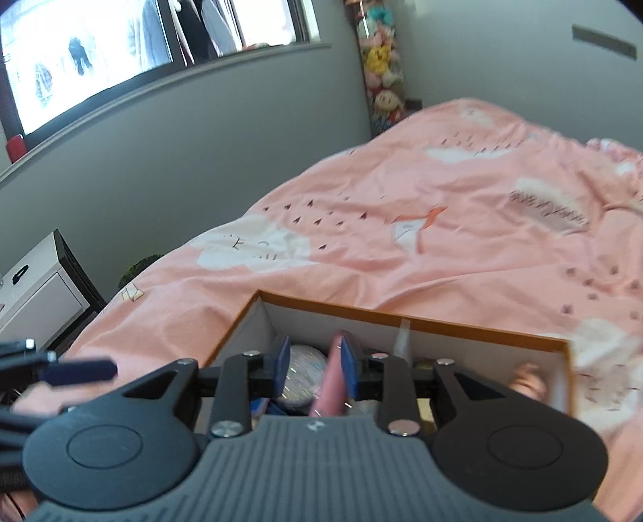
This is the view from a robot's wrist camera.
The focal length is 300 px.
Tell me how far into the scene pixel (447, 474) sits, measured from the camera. Approx. 4.2 cm.
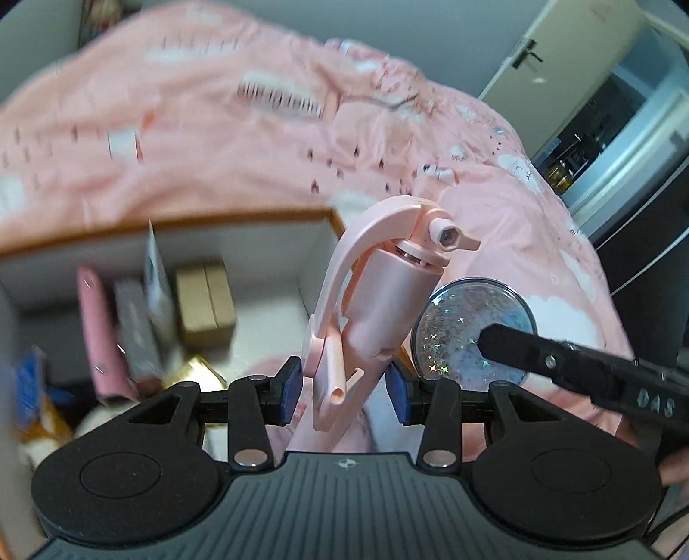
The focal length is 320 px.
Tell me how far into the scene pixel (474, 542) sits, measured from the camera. Approx. 3.7 cm.
